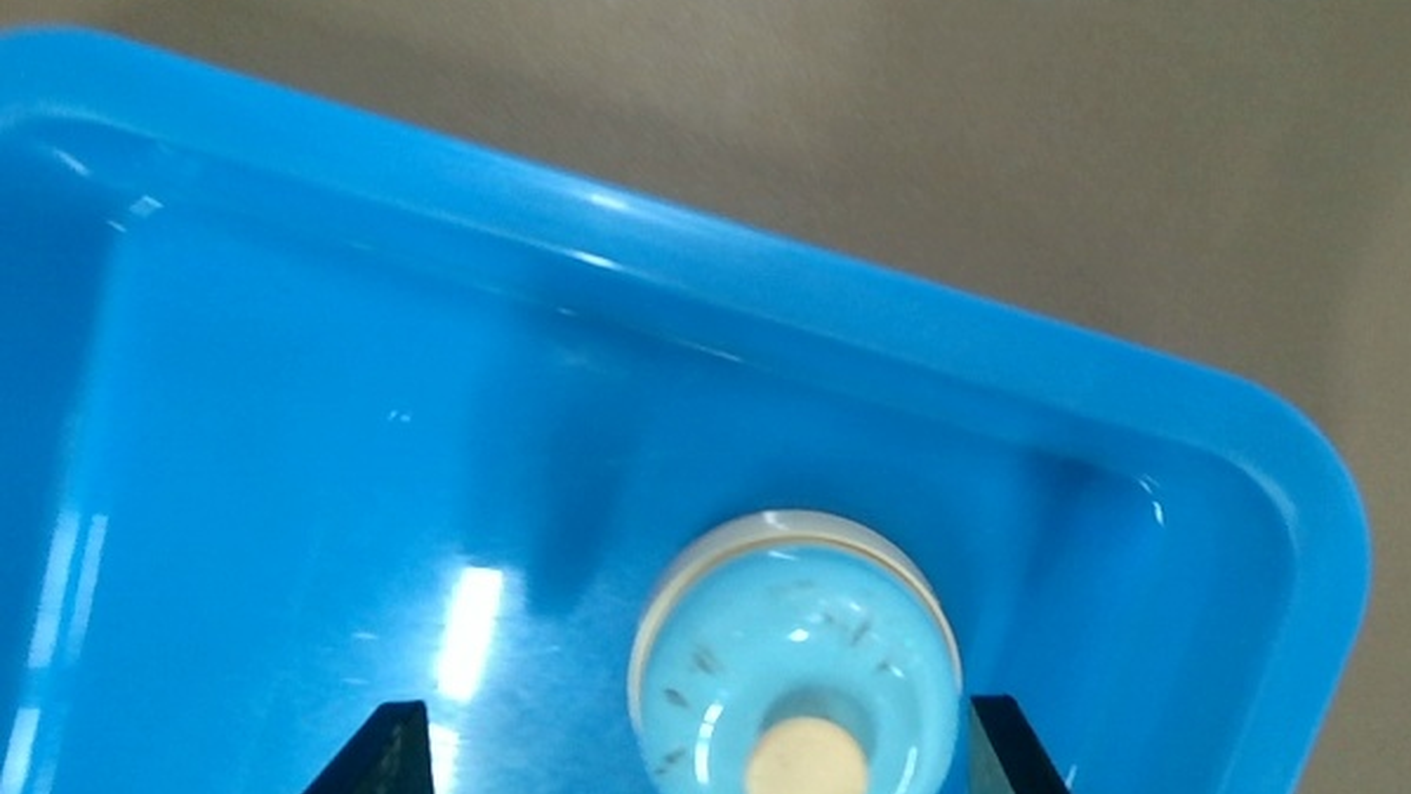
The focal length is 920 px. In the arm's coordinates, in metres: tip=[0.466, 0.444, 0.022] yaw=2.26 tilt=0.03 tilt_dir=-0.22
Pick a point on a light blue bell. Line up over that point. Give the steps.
Light blue bell: at (797, 722)
Going straight down, the gripper lands at: (698, 714)
Gap right in the image ~ 0.017 m
Gap up in the image ~ 0.007 m
Image right, in the arm's axes = (cos(yaw), sin(yaw)) = (cos(2.26), sin(2.26)) = (-0.636, 0.772)
Image up, in the arm's axes = (-sin(yaw), cos(yaw)) = (-0.772, -0.636)
Move = gap right * image right + gap up * image up = 0.017 * (-0.636, 0.772) + 0.007 * (-0.772, -0.636) = (-0.016, 0.009) m
New position = tip + move = (0.466, 0.444) + (-0.016, 0.009) = (0.450, 0.453) m
Distance to move = sqrt((-0.016)**2 + 0.009**2) = 0.018 m
Lined up before the move (within 0.02 m)? 0.018 < 0.02, so yes
